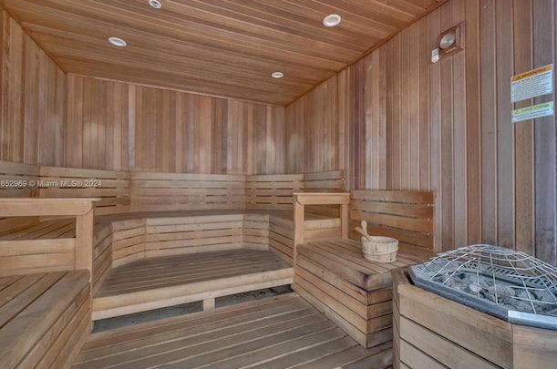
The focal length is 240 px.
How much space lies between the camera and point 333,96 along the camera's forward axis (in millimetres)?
3215

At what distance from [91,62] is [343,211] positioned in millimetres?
3462

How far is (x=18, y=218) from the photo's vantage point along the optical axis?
219cm

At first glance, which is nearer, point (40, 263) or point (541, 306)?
point (541, 306)

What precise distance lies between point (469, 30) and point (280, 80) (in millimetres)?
2170

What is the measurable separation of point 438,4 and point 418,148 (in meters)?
1.11

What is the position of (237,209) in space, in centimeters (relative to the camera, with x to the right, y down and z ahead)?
(-68, 41, 405)

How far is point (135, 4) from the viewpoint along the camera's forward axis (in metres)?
1.93

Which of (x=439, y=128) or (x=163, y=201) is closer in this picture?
(x=439, y=128)

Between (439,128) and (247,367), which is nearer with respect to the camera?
(247,367)

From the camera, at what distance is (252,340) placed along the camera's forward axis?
1.62 m

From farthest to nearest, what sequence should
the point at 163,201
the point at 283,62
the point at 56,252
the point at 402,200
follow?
the point at 163,201 > the point at 283,62 > the point at 402,200 > the point at 56,252

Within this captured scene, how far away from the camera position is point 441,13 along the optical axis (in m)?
1.92

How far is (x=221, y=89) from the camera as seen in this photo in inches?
148

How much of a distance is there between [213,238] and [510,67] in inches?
121

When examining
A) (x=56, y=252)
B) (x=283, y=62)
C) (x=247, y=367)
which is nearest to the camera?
(x=247, y=367)

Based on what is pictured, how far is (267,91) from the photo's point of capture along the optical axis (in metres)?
3.80

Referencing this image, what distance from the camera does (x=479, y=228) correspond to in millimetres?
1661

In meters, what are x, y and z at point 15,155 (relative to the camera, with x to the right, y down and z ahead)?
(-2.47, -0.27, 2.27)

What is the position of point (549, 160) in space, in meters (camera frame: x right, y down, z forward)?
(1.49, -0.13, 1.35)

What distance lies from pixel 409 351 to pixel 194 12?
2.69m

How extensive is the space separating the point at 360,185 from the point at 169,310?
2.28 m

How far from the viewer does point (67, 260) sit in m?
1.67
